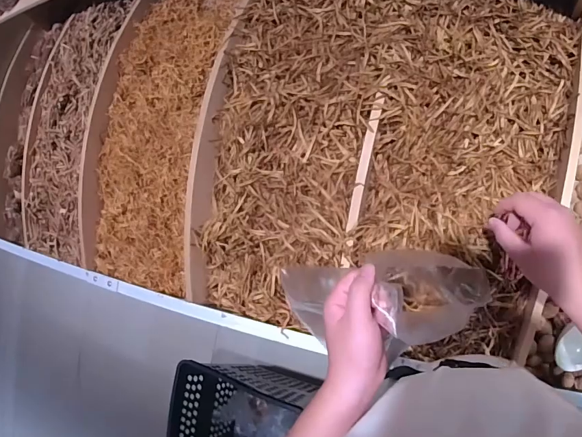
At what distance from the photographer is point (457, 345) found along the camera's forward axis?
614 mm

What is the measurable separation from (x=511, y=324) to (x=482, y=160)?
0.265m

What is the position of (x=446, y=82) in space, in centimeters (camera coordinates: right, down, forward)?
(21.1, -20.5, 56.0)

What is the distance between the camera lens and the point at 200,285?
30.86 inches

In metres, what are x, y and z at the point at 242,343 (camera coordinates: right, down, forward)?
(-0.205, 0.471, 1.582)

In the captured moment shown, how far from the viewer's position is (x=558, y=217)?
36.0 centimetres

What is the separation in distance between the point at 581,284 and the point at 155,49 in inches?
32.79

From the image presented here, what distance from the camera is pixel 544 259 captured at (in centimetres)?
36.4

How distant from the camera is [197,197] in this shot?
73.7 cm

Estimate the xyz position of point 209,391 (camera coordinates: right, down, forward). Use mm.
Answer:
(-291, 534, 1271)

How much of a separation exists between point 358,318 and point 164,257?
54.6 cm

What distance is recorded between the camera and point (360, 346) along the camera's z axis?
387 mm

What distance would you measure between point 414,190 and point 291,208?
0.192 metres

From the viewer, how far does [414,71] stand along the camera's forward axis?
580 millimetres

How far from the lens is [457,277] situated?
516 millimetres

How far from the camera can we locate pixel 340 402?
0.386 meters
